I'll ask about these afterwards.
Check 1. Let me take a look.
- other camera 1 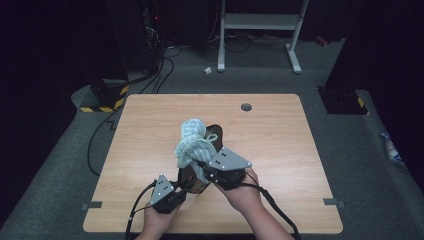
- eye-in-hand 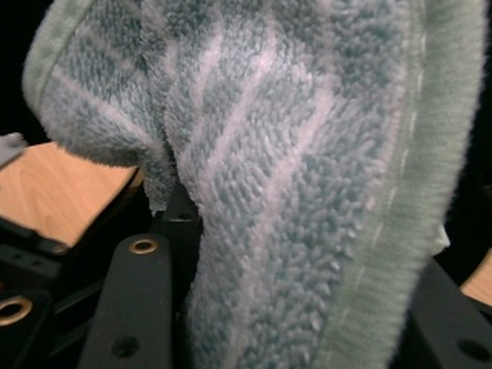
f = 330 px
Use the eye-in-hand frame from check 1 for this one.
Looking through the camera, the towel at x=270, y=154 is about three inches away.
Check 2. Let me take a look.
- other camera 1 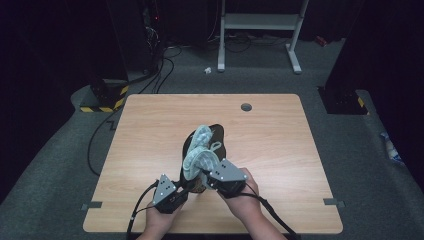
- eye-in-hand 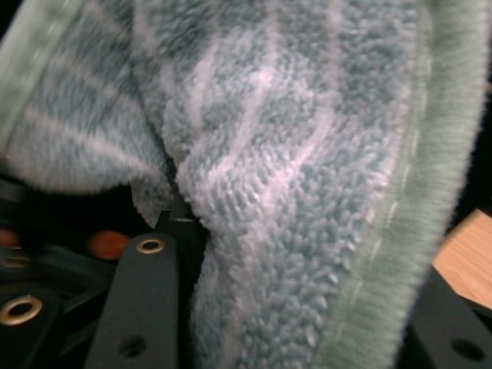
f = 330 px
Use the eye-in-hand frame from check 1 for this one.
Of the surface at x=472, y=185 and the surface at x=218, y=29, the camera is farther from the surface at x=472, y=185.
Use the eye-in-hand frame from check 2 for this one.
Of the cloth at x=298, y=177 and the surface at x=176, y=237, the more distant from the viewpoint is the surface at x=176, y=237.
